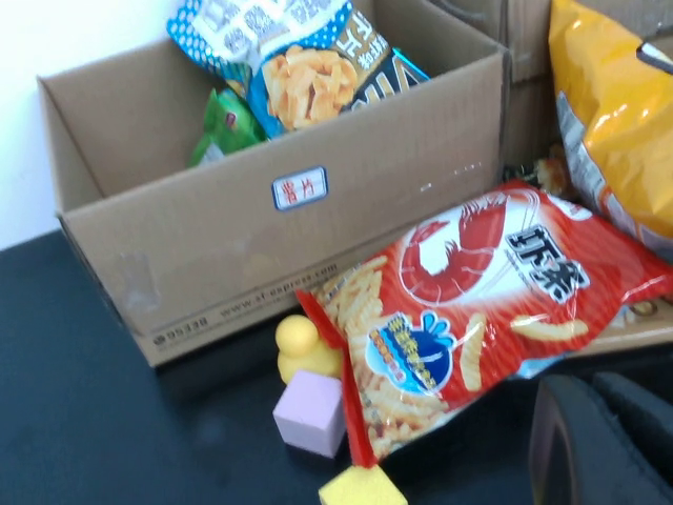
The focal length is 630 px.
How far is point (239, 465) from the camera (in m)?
0.414
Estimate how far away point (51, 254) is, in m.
0.616
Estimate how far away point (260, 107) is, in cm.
50.8
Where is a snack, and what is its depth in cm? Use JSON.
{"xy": [300, 63], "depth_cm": 49.6}
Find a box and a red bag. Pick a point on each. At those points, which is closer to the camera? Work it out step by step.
Box: at (211, 264), depth: about 43.6 cm
Red bag: at (473, 317), depth: about 36.8 cm
Comparison: 36.8 < 43.6
Answer: red bag
